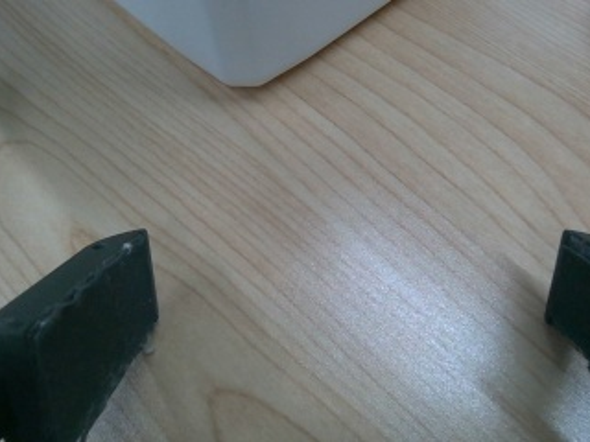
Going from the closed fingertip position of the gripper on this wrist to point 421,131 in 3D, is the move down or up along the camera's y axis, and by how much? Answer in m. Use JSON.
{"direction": "up", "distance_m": 0.034}

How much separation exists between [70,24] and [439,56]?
132 mm

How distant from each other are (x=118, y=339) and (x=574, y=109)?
0.140 metres

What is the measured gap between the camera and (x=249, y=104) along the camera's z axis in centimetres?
12.8

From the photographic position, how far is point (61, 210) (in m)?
0.114

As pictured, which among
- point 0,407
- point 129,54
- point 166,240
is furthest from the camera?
point 129,54

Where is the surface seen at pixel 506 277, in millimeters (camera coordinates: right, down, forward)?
(53, 14, 98)

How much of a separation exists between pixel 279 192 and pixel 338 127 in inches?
1.12

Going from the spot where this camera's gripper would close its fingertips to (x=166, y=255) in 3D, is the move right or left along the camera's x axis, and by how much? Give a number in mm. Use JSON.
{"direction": "left", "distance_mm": 48}

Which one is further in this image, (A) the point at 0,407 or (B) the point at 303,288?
(B) the point at 303,288

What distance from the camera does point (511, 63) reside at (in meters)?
0.130

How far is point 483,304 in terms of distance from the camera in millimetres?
95

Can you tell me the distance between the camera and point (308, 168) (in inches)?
4.56

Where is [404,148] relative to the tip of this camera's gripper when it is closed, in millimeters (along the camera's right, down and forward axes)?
(18, -28, 5)

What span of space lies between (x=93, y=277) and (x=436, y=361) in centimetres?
7.3

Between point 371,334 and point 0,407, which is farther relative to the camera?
point 371,334

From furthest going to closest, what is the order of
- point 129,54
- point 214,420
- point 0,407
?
point 129,54
point 214,420
point 0,407

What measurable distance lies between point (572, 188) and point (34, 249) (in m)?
0.148

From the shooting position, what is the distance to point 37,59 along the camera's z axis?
0.142 m

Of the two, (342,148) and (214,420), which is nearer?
(214,420)

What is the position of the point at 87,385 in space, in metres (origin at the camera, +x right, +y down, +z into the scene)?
(-0.032, 0.026, 0.063)

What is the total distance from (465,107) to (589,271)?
70 mm

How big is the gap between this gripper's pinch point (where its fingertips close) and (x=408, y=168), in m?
0.028

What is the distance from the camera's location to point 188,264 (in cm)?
10.5

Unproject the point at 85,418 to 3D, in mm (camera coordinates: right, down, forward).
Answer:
(-32, 31, 63)

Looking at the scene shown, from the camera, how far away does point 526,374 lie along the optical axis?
8.8 centimetres

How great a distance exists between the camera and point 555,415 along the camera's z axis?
84mm
